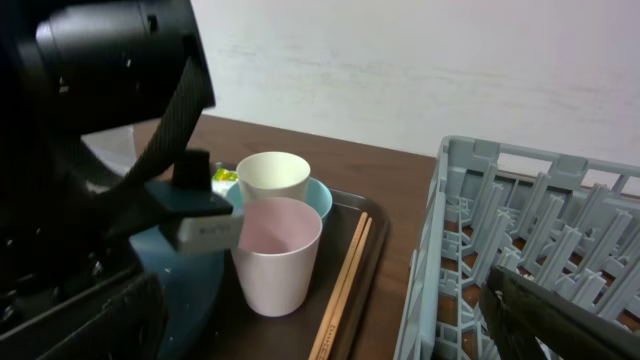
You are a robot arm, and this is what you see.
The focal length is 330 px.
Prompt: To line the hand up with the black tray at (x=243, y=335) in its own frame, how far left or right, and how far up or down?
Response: left by 6.1 centimetres, down by 15.6 centimetres

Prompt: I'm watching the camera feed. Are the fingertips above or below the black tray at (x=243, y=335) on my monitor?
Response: above

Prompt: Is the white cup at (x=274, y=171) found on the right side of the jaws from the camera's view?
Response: no

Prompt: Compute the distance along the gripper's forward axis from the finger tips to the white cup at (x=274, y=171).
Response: 25.6 centimetres

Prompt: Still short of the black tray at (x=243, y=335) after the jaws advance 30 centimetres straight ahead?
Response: no

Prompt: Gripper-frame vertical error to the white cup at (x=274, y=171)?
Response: down by 7.0 centimetres

